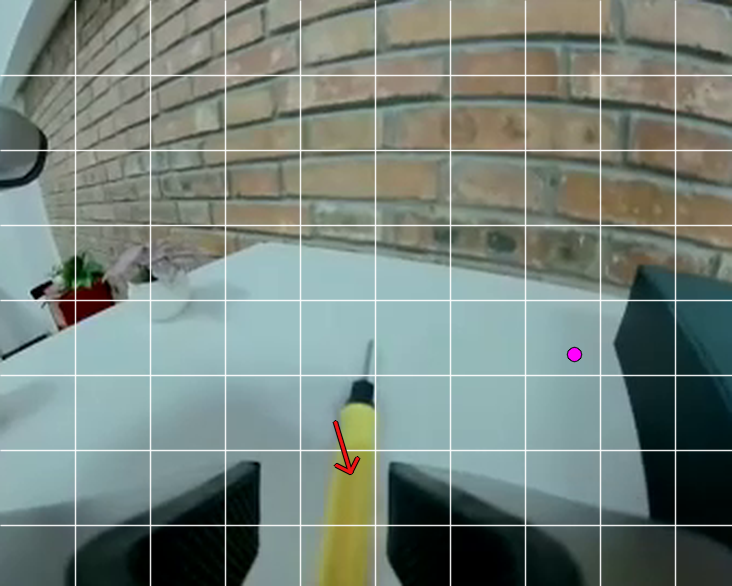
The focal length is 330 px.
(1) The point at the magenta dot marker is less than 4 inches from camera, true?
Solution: No
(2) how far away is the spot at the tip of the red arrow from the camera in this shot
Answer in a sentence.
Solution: Looking through the camera, the spot at the tip of the red arrow is about 5.2 inches away.
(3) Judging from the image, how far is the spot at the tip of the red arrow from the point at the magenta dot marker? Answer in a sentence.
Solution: The 3D distance between the spot at the tip of the red arrow and the point at the magenta dot marker comes to 7.4 inches.
